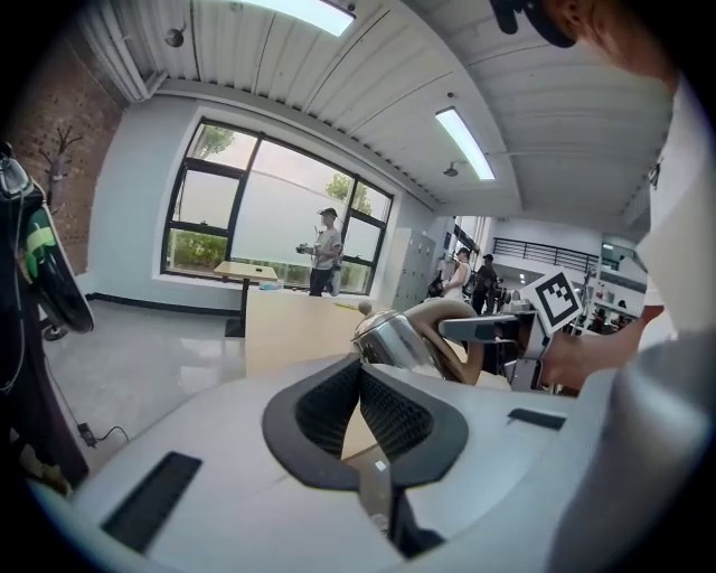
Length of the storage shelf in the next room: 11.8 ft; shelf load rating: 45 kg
(1) Judge whether pixel (264, 259) lies more than 10 feet away from the camera. Write 1 for yes and 0 for no.
Solution: 0
(2) Which is nearest the camera out of the kettle near (392, 336) and pixel (394, 283)?
Solution: the kettle near (392, 336)
(3) which is nearer, pixel (226, 370) or pixel (385, 140)
Solution: pixel (226, 370)
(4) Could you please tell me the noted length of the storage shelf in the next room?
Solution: The storage shelf in the next room is noted as 11.8 ft long.
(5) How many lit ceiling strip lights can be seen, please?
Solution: Two strip lights
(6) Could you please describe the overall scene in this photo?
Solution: This is a wide-angle view from a gripper in a bright indoor room with a ribbed white ceiling, strip lights and a large dark-framed window. A shiny metal kettle with a brown handle is just beyond the black gripper jaws, with light wooden tables behind it. Someone stands near the window, and more people can be seen in the background on the right.
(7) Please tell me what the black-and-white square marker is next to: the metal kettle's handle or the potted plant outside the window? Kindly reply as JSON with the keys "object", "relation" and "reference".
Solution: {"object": "black-and-white square marker", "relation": "next to", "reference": "metal kettle's handle"}
